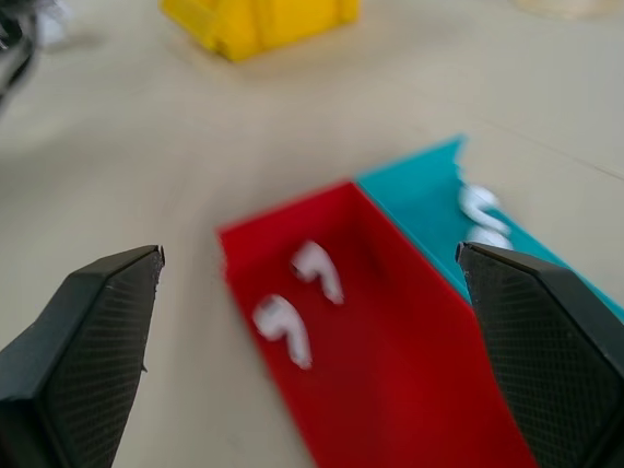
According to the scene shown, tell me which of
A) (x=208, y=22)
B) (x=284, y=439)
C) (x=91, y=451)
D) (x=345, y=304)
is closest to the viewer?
(x=91, y=451)

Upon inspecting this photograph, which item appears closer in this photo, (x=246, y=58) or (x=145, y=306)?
(x=145, y=306)

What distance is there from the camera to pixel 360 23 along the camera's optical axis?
44.9cm

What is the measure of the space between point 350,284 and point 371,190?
5.0 centimetres

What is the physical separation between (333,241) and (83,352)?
0.176 m

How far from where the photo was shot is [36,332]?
6.0 centimetres

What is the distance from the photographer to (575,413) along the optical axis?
0.212ft

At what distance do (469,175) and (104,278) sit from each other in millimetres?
238

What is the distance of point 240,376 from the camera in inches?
7.34

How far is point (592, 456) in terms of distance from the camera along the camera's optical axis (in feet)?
0.204

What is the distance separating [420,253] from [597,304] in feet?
0.377

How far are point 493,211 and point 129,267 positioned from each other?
0.199 m

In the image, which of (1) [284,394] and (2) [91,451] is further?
(1) [284,394]

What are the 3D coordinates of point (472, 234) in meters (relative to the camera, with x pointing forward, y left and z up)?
(0.220, -0.081, 0.000)

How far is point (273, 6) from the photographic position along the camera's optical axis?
37.0cm

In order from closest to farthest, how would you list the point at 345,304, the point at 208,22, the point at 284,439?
1. the point at 284,439
2. the point at 345,304
3. the point at 208,22

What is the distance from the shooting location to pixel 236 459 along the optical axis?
0.155 m

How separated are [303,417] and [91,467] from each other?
116 millimetres

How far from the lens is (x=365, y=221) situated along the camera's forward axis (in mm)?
216

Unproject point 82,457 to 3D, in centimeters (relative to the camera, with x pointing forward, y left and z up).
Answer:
(6.1, 3.4, -3.3)

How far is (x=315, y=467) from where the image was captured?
0.508 feet

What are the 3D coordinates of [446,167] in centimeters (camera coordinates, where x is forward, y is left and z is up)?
(24.4, -7.5, 3.7)

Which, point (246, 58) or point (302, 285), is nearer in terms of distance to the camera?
point (302, 285)
